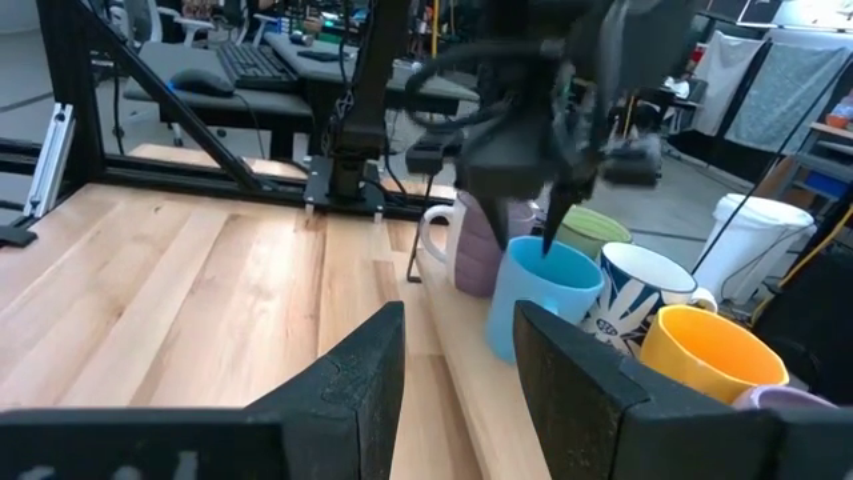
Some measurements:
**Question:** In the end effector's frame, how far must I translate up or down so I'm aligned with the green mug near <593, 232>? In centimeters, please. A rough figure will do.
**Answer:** 9 down

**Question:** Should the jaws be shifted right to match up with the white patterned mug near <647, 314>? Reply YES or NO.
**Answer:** YES.

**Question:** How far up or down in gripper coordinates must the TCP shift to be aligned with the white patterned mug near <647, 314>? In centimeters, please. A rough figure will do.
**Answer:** 13 down

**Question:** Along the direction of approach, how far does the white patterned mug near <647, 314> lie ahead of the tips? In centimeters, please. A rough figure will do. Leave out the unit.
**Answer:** 23

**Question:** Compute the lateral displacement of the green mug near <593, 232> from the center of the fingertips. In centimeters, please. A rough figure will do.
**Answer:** 16 to the right

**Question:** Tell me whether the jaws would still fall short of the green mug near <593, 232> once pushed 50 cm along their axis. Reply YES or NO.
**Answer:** NO.

